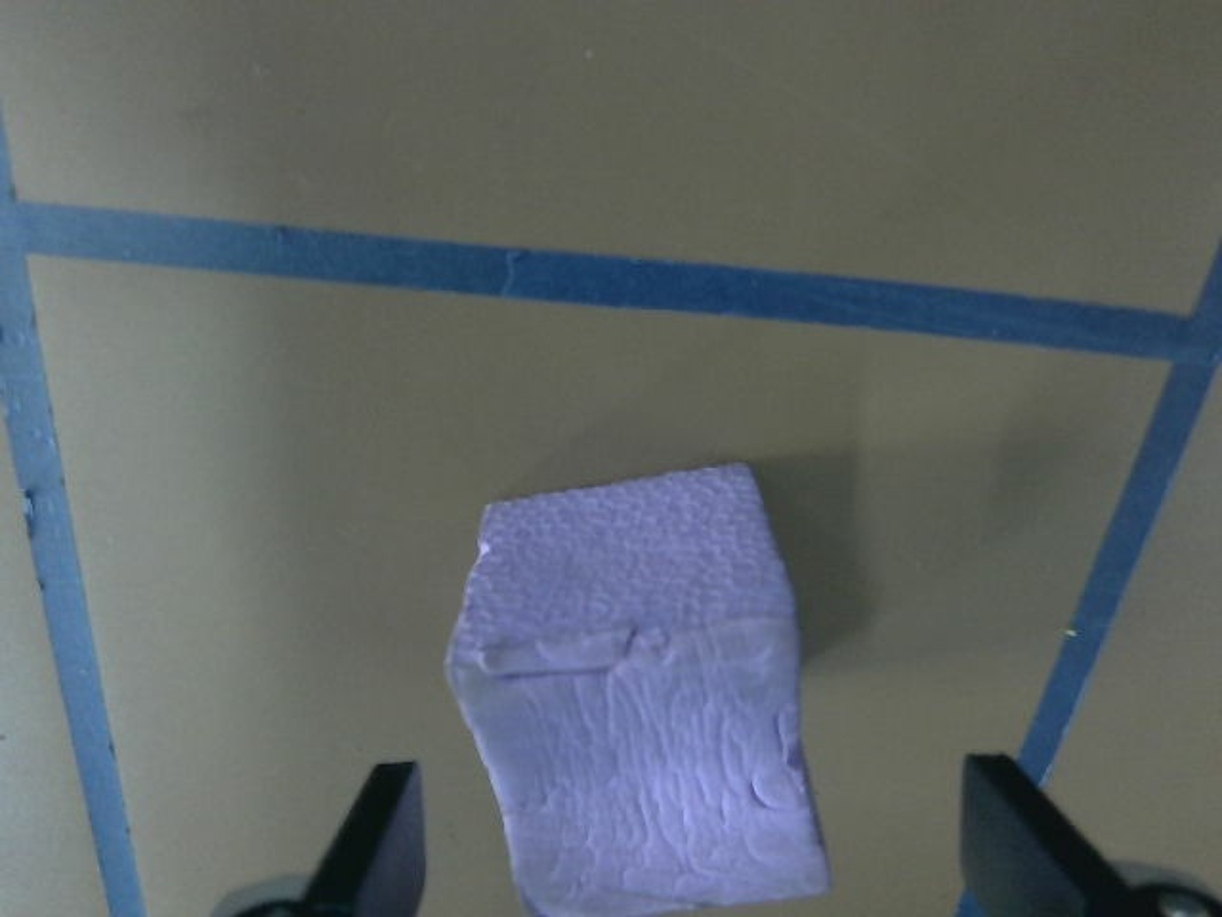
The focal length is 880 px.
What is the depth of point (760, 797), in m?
0.15
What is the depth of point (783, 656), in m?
0.14
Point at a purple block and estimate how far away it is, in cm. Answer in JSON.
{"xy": [621, 667], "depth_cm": 14.3}
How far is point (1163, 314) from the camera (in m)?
0.18
